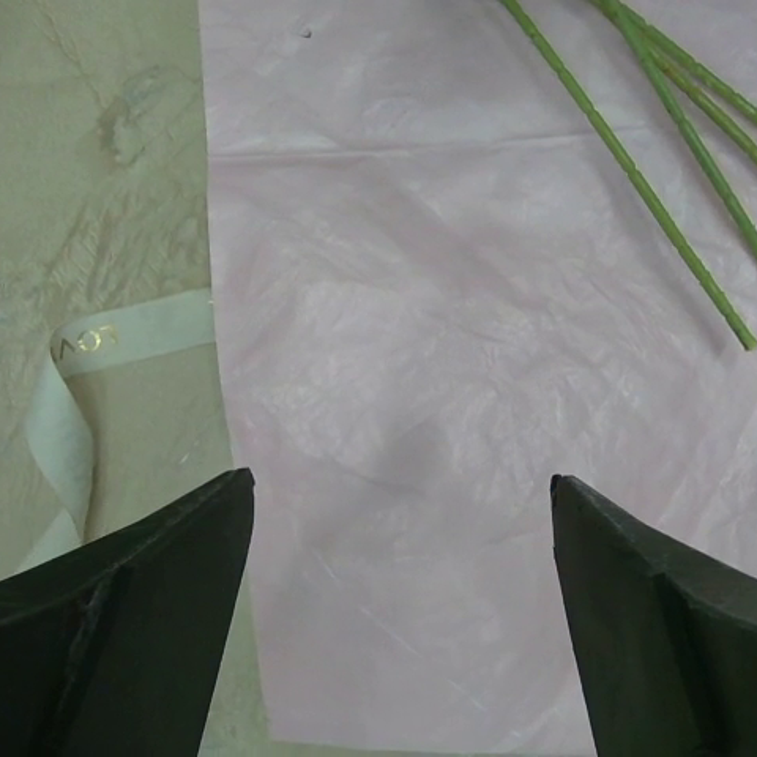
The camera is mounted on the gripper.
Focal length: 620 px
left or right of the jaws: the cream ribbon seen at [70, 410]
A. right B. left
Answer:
B
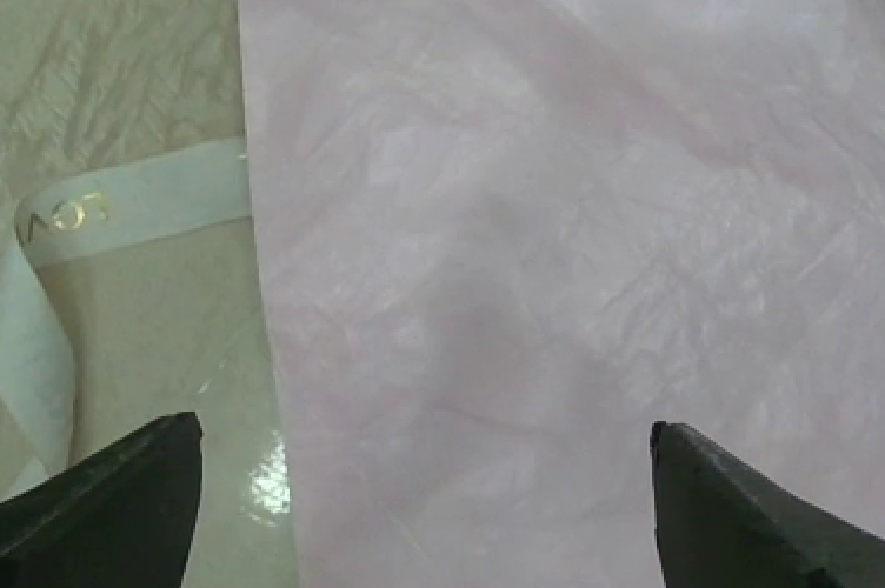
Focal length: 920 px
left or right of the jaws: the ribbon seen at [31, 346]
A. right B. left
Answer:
B
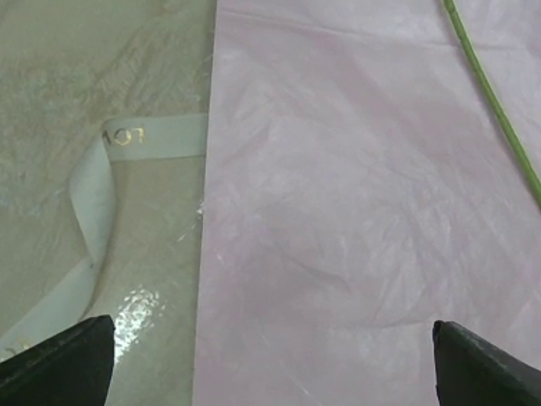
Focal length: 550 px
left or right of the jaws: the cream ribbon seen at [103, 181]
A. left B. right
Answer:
A
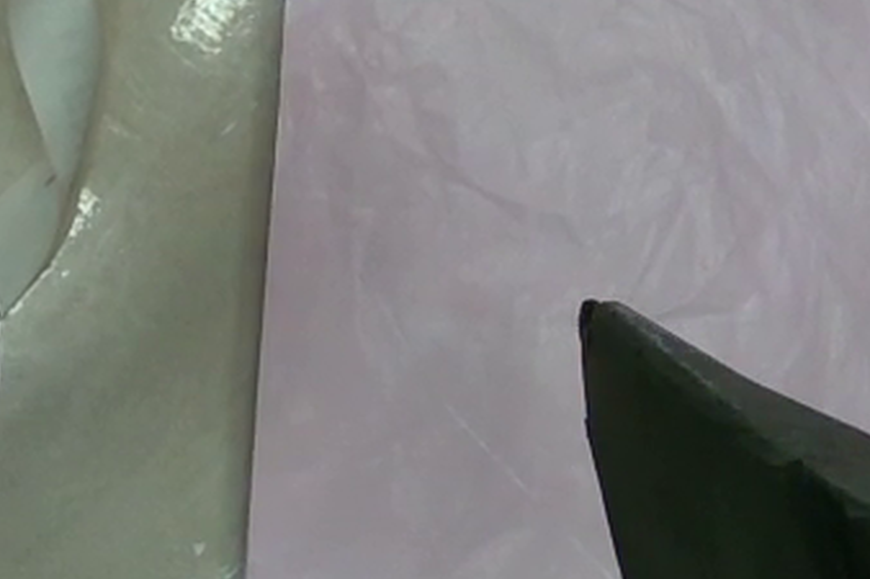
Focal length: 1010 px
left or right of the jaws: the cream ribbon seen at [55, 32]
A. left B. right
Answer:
A
